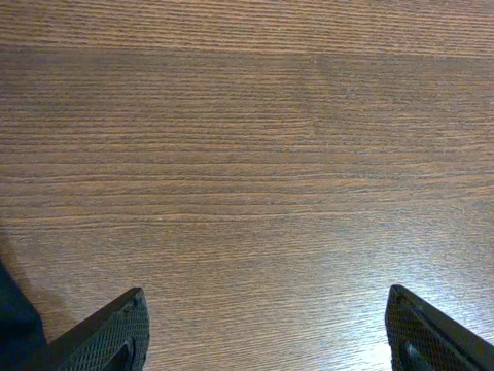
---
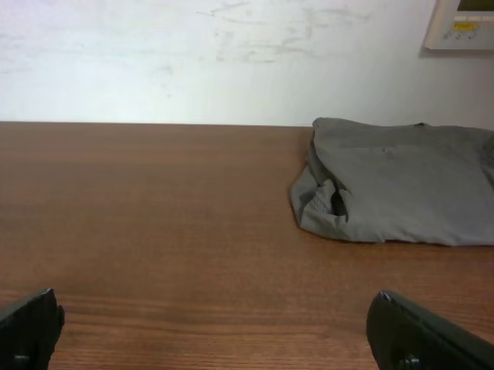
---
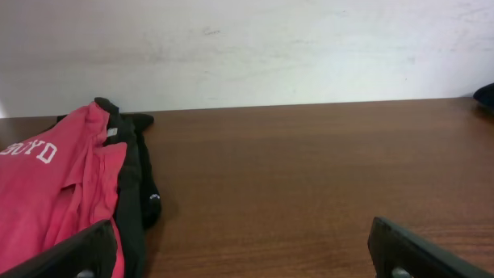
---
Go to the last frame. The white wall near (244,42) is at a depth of fifty-five centimetres.
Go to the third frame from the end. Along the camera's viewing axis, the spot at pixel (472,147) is twenty-three centimetres out.
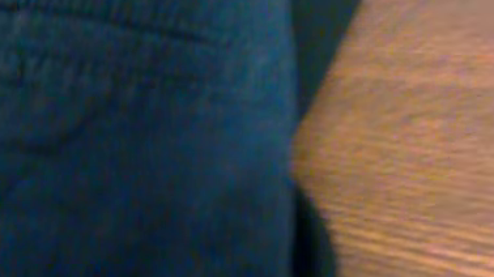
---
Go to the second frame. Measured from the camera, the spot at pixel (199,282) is thirty centimetres away.
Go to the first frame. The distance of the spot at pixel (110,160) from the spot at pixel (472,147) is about twenty-four centimetres.
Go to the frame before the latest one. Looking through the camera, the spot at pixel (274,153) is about forty-five centimetres away.
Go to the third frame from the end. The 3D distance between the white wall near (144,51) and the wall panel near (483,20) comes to fifty-three centimetres.
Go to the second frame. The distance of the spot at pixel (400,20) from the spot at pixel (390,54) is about five centimetres.
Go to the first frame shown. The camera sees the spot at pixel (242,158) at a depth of twenty-one centimetres.
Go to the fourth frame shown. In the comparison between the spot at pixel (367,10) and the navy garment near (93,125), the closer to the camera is the navy garment near (93,125).
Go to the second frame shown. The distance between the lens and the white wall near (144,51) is fifty-three centimetres.
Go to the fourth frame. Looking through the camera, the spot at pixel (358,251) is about thirteen centimetres away.
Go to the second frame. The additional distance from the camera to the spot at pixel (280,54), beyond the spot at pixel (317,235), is eighteen centimetres.
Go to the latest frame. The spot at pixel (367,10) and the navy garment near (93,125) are ten centimetres apart.
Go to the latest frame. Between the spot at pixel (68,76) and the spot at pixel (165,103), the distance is three centimetres.
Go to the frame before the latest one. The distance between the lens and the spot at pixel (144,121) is fifty-five centimetres.
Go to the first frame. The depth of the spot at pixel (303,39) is twenty-one centimetres.
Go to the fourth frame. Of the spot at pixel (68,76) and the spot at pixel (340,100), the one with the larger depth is the spot at pixel (340,100).
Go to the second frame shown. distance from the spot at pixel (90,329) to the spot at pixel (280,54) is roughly forty-eight centimetres
